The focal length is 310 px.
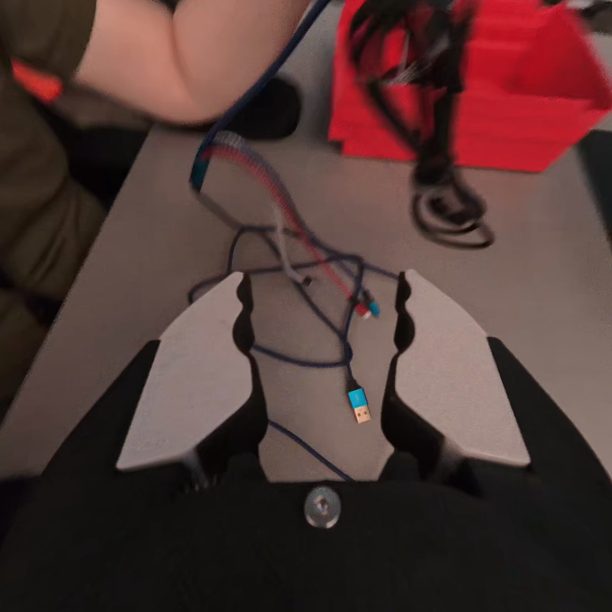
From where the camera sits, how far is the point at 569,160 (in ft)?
1.268

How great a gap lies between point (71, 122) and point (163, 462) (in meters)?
0.707

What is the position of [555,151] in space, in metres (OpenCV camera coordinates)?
(0.301, -0.187, 0.339)

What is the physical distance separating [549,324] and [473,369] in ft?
1.004

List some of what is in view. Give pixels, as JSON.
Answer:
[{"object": "multi-headed cable", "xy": [358, 399]}]

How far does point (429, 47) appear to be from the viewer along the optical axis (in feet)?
0.377

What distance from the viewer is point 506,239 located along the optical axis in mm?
340

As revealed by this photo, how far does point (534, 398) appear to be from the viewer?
0.070 m

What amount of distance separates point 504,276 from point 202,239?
333 mm

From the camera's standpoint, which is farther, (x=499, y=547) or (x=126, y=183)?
(x=126, y=183)

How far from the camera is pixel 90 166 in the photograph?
0.525 metres

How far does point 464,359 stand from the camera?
3.18 inches

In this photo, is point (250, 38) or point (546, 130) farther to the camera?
point (546, 130)

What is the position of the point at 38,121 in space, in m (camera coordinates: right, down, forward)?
(-0.278, -0.196, 0.338)

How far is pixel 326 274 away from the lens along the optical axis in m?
0.325

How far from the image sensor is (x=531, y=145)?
0.334 meters

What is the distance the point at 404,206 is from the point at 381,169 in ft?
0.205
